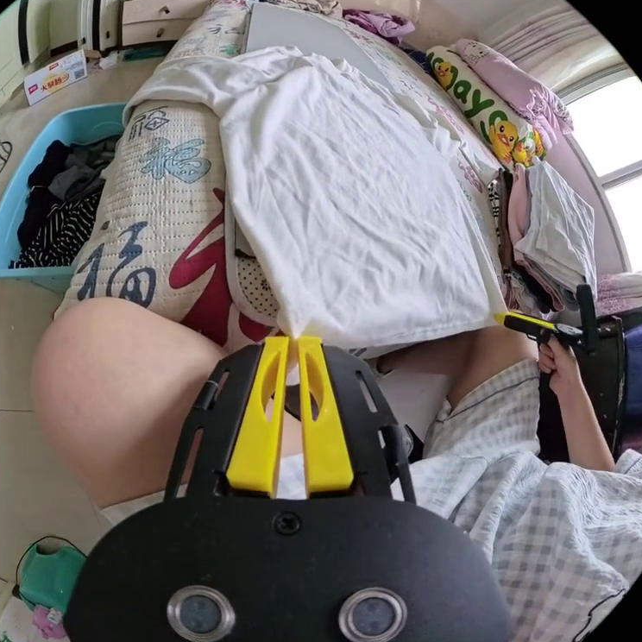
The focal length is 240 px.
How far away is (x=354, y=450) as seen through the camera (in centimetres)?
6.7

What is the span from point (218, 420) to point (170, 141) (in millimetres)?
286

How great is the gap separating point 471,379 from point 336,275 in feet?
1.113

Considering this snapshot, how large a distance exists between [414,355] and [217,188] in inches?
23.97

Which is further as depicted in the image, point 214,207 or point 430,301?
point 430,301

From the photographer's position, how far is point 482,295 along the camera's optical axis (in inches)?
14.46

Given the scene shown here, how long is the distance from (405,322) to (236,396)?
0.231 metres

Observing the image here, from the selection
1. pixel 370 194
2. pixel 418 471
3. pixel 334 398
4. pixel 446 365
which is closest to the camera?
pixel 334 398

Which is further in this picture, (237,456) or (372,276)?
(372,276)

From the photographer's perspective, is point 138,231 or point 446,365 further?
point 446,365

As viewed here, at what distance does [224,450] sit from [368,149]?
39.0 cm

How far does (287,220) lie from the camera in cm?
21.2

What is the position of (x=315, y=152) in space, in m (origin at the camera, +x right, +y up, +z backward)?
(-0.002, 0.202, -0.252)

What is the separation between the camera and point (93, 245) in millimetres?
153

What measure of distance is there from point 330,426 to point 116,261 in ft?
0.681

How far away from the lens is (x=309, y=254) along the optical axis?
21.6 centimetres

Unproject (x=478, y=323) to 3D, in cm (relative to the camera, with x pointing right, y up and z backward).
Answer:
(26.8, -0.1, -36.6)

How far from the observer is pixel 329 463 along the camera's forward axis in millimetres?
63

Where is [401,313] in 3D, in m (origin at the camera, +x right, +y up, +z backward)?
(0.091, 0.009, -0.266)

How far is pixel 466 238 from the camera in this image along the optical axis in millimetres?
370

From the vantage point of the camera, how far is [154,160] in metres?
0.177

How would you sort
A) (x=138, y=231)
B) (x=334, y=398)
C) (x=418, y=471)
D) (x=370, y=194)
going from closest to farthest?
(x=334, y=398)
(x=138, y=231)
(x=418, y=471)
(x=370, y=194)

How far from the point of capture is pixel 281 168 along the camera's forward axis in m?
0.223
